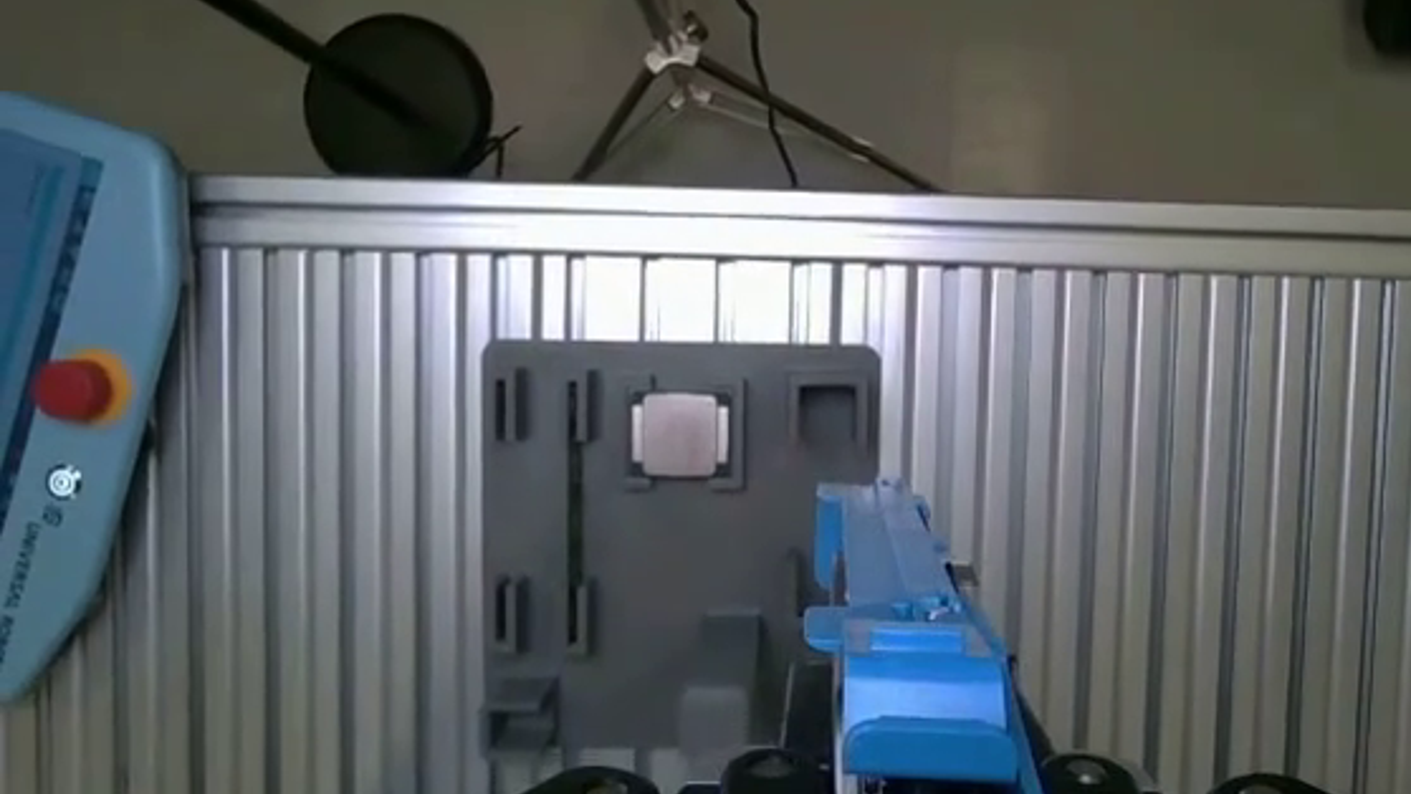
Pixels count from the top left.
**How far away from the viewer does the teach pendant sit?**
48.1 cm

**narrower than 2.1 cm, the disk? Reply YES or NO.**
NO

